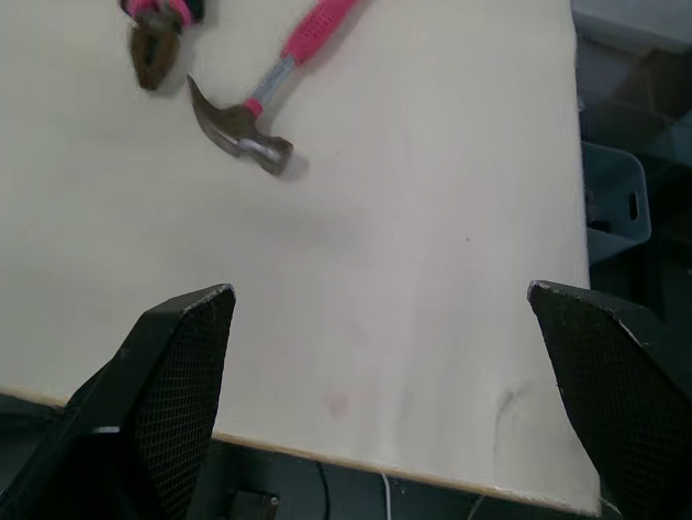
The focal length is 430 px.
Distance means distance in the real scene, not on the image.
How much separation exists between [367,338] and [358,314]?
1.2 cm

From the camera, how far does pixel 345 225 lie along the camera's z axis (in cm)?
23.6

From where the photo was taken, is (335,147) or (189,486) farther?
(335,147)

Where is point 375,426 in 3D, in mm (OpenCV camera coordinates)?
(13, 78, 202)

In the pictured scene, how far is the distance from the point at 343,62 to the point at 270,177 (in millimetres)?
101

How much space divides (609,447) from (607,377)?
0.040 ft

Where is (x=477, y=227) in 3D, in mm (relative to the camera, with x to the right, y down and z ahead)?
(77, -20, 252)

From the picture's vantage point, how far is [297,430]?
0.194 m

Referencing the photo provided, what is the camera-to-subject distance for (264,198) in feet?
0.764

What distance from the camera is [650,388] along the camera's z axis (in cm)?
6.4

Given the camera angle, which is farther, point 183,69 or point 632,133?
point 632,133

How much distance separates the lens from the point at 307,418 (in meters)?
0.197

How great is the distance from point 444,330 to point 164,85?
0.211 meters

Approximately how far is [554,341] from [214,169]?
19.5 centimetres

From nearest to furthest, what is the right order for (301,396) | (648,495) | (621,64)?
(648,495), (301,396), (621,64)

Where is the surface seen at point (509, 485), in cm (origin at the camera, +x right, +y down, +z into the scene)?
(7.8, 10.7, 20.2)

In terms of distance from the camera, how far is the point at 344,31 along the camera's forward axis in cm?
28.9

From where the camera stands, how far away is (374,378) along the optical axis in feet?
0.686

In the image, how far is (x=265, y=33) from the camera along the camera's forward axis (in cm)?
27.5

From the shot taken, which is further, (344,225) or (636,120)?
(636,120)

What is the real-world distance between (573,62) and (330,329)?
0.286 meters

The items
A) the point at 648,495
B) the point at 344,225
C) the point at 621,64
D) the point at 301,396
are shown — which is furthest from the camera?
the point at 621,64

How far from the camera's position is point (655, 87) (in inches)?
33.66
